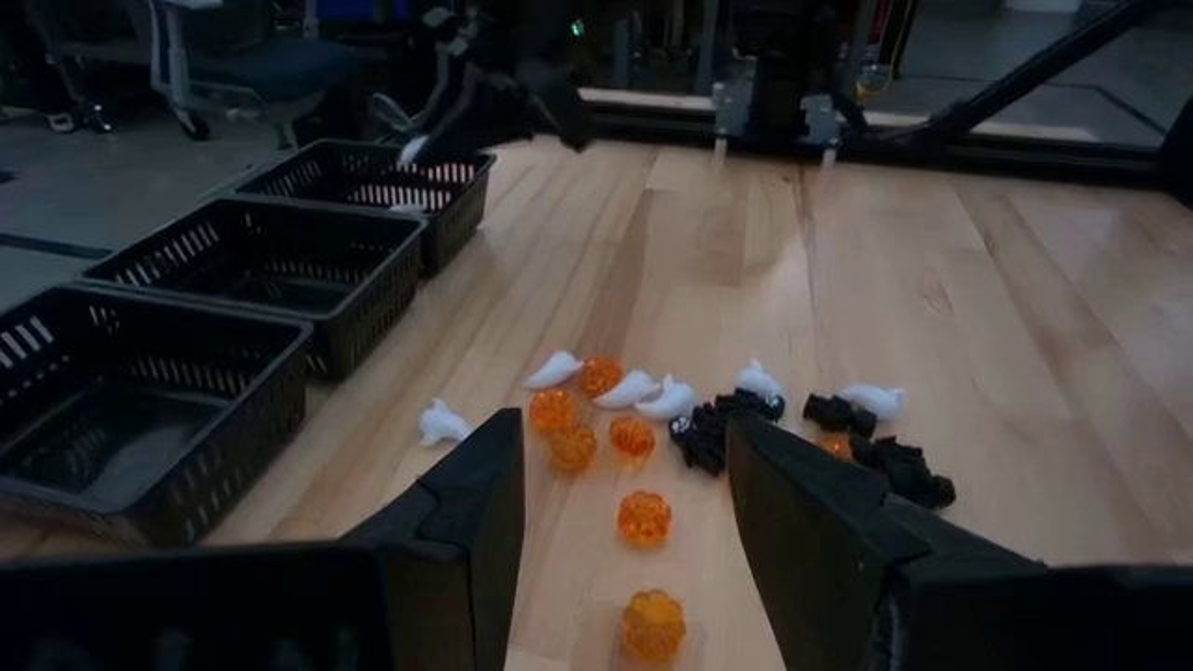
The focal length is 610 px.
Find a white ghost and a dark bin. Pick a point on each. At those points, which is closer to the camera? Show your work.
White ghost: at (636, 388), depth ≈ 31.3 cm
Dark bin: at (349, 176), depth ≈ 48.4 cm
Depths: 31.3 < 48.4
Closer to the camera: white ghost
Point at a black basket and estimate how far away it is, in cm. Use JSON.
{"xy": [312, 263], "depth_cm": 40.4}
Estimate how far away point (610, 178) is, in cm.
55.2
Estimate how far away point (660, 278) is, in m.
0.412
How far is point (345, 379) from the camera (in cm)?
32.8
